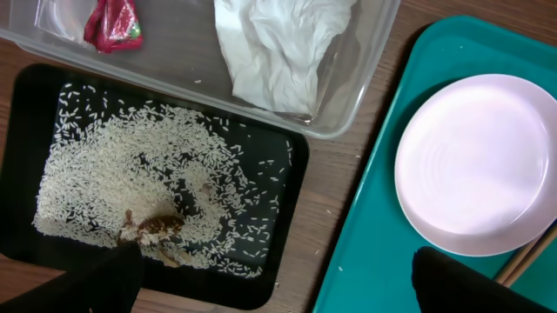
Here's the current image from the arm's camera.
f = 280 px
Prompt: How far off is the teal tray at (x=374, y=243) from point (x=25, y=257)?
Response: 0.381 m.

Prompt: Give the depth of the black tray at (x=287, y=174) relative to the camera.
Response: 0.302 m.

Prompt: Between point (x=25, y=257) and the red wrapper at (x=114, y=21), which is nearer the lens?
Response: The red wrapper at (x=114, y=21).

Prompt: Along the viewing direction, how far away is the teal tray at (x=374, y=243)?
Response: 0.315 m.

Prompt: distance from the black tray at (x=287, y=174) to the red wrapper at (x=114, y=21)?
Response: 0.220 m.

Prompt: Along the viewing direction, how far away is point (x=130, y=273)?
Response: 0.088 m.

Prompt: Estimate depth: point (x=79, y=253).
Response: 0.306 m.

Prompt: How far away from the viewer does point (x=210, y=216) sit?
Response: 0.305 m.

